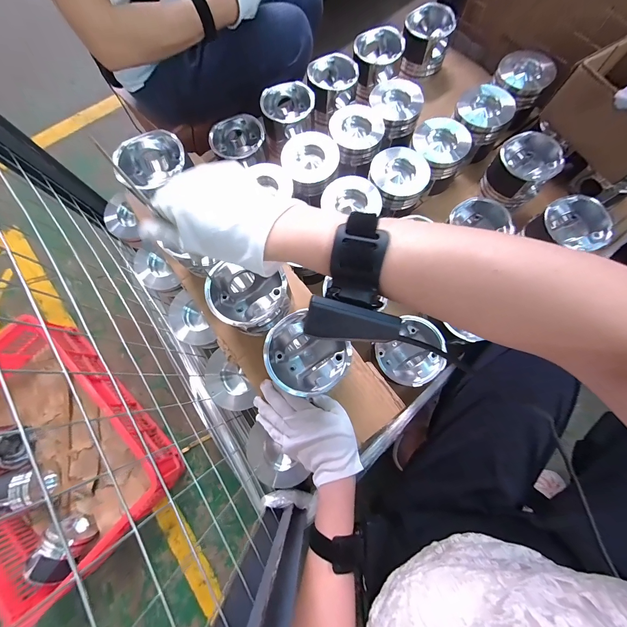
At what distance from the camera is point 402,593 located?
0.234 metres

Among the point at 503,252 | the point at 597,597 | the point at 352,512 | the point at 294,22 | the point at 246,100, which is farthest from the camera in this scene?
the point at 246,100

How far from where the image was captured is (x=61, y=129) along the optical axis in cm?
110.2

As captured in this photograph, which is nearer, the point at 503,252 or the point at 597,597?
the point at 503,252

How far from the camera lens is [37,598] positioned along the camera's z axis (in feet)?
2.111

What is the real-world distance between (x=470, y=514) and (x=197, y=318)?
20.30 inches

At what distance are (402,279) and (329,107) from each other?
64.1cm

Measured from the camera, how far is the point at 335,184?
1.749 feet

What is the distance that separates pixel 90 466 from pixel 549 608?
101.4 centimetres

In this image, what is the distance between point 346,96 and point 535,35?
486mm

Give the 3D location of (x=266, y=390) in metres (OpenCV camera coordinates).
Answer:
(-0.073, 0.118, 0.426)

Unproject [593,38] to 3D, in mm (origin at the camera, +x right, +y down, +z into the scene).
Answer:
(573, -563, 570)

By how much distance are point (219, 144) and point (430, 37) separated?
1.826 feet

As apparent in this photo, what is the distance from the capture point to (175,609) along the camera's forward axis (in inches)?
27.82

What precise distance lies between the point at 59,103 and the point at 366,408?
1.806 metres

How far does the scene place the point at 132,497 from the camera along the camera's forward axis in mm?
780

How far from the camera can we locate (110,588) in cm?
72.7

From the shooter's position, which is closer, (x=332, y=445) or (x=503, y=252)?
(x=503, y=252)

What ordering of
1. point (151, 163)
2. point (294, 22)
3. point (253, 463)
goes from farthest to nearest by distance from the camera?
point (294, 22)
point (151, 163)
point (253, 463)

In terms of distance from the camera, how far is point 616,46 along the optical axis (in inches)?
18.45

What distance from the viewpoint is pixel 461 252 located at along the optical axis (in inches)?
6.52

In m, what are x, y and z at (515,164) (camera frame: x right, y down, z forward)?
(0.427, -0.316, 0.587)

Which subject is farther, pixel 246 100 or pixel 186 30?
pixel 246 100
